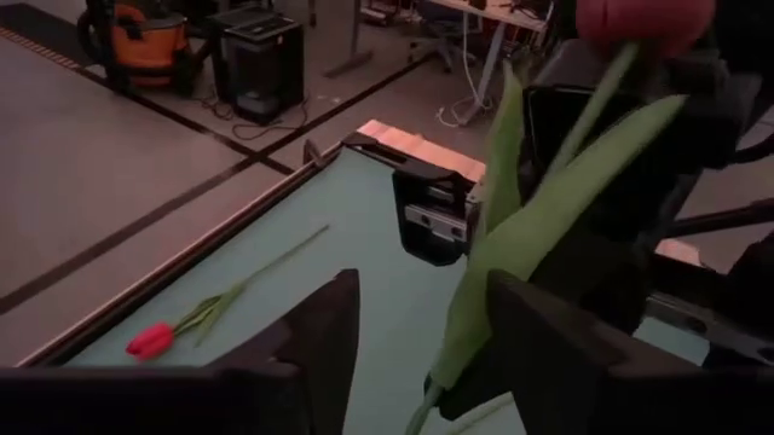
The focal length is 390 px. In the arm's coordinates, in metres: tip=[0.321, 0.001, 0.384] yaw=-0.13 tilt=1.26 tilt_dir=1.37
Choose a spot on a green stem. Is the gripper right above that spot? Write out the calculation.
Green stem: pixel (608, 85)
Spot straight below the gripper: below the picture
Error right in the picture ≈ 0.053 m
Error up in the picture ≈ 0.053 m
Picture right, in the arm's axes = (cos(yaw), sin(yaw)) = (cos(-0.13), sin(-0.13)) = (0.992, -0.130)
Picture up, in the arm's axes = (-sin(yaw), cos(yaw)) = (0.130, 0.992)
Move = error right * picture right + error up * picture up = 0.053 * (0.992, -0.130) + 0.053 * (0.130, 0.992) = (0.059, 0.046) m
New position = tip + move = (0.321, 0.001) + (0.059, 0.046) = (0.380, 0.047) m
Distance to move = sqrt(0.059^2 + 0.046^2) = 0.075 m
Lined up (within 0.02 m)? 0.075 >= 0.02, so no
